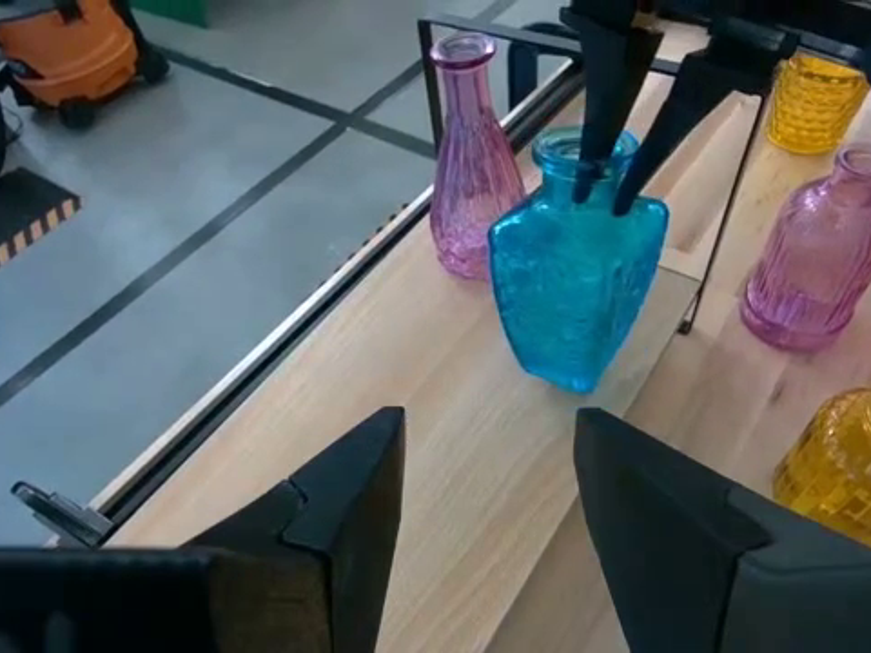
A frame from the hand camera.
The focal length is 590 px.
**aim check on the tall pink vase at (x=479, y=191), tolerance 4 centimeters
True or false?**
true

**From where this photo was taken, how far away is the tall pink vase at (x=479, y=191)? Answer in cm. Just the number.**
35.3

